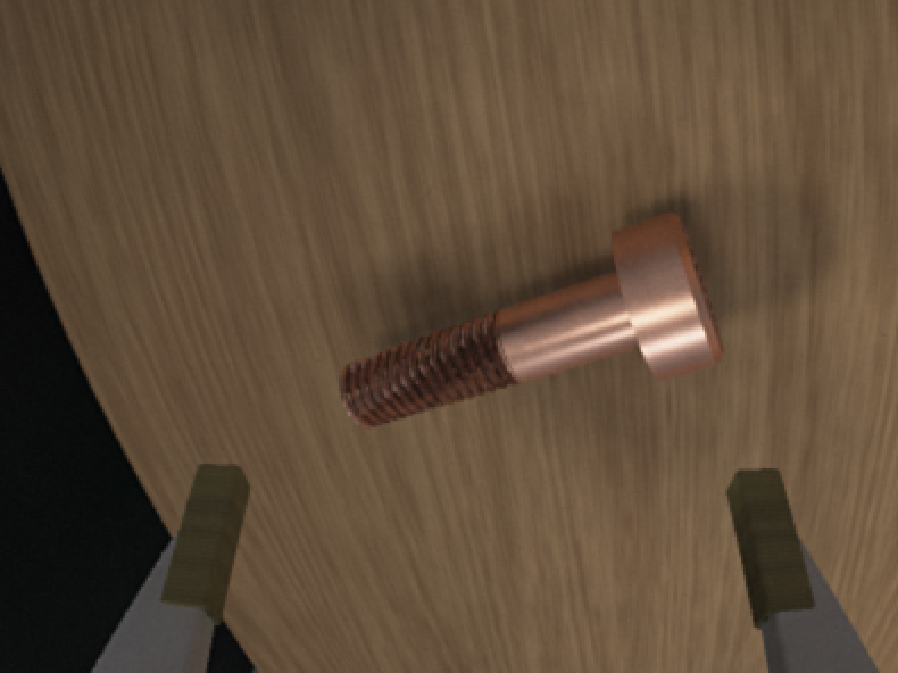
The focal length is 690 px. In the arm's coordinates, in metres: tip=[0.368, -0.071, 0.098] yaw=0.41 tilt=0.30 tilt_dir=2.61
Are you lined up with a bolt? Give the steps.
Bolt: at (555, 333)
Spot straight below the gripper: (530, 329)
Error right in the picture ≈ 0.006 m
Error up in the picture ≈ 0.001 m
Picture right, in the arm's axes = (cos(yaw), sin(yaw)) = (cos(0.41), sin(0.41)) = (0.917, 0.399)
Picture up, in the arm's axes = (-sin(yaw), cos(yaw)) = (-0.399, 0.917)
Move = error right × picture right + error up × picture up = 0.006 × (0.917, 0.399) + 0.001 × (-0.399, 0.917) = (0.005, 0.003) m
Target = tip + move = (0.368, -0.071) + (0.005, 0.003) = (0.373, -0.068) m
Length of the move = √(0.005² + 0.003²) = 0.006 m
Lined up (within 0.02 m)? 0.006 < 0.02, so yes
